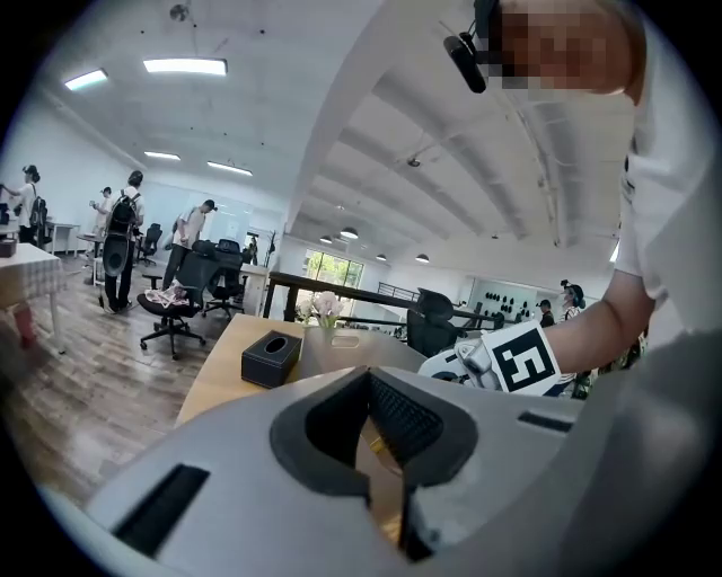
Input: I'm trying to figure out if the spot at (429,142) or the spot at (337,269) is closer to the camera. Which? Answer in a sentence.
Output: Between the spot at (429,142) and the spot at (337,269), the one closer to the camera is the spot at (429,142).
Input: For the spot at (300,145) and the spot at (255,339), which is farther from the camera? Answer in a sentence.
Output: Between the spot at (300,145) and the spot at (255,339), the one lying at greater depth is the spot at (300,145).
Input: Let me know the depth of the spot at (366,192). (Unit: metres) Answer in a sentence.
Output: Looking through the camera, the spot at (366,192) is about 4.43 m away.
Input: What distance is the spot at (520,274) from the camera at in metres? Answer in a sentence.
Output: The spot at (520,274) appears at a camera distance of 4.14 m.
